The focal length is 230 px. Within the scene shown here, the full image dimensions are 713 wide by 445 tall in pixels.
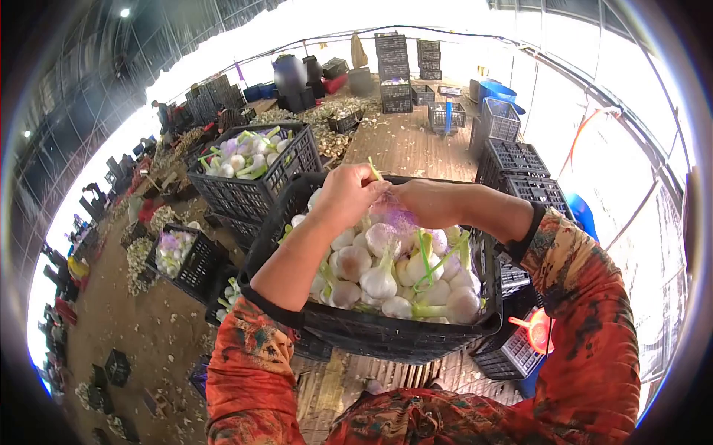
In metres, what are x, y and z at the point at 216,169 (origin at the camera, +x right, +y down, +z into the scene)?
(-0.474, -0.188, 0.668)

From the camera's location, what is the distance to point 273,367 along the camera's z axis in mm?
195

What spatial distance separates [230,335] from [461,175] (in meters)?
2.35

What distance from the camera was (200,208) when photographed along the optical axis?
8.919 feet

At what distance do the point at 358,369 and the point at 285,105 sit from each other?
15.517 feet

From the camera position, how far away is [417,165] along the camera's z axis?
7.471 feet

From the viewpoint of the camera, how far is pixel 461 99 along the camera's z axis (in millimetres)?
3628

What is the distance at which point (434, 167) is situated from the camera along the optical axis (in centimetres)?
225.9

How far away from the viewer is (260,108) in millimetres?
4670

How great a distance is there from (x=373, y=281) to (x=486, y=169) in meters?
0.96

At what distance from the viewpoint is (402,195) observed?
29.7cm

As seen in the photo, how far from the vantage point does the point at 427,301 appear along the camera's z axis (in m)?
0.33

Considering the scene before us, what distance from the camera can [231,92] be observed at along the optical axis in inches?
177.98

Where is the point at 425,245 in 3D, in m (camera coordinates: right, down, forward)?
(0.097, 0.031, 0.298)

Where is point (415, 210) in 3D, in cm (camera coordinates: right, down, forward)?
(8.1, -1.6, 28.9)

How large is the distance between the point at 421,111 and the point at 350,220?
11.622 feet
